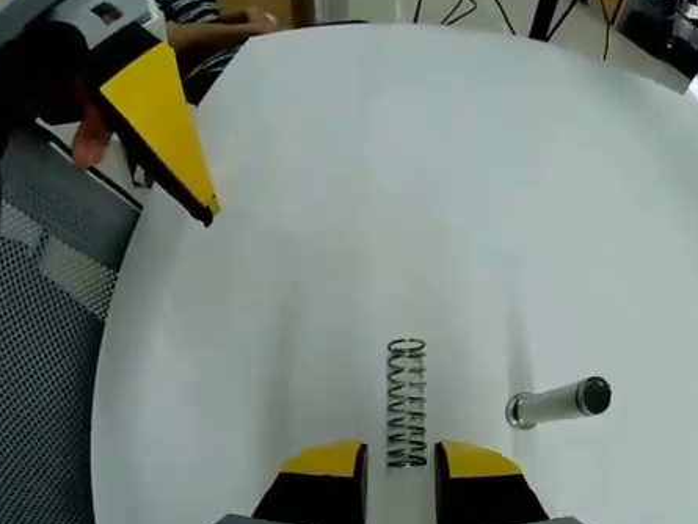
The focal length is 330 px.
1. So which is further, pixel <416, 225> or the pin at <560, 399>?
pixel <416, 225>
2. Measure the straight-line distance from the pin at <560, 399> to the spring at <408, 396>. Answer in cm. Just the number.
6.2
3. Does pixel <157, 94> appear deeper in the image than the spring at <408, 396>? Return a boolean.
false
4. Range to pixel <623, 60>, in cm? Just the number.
176.0
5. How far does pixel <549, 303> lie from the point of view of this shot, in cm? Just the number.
13.8
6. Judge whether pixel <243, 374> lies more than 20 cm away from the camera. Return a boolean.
false
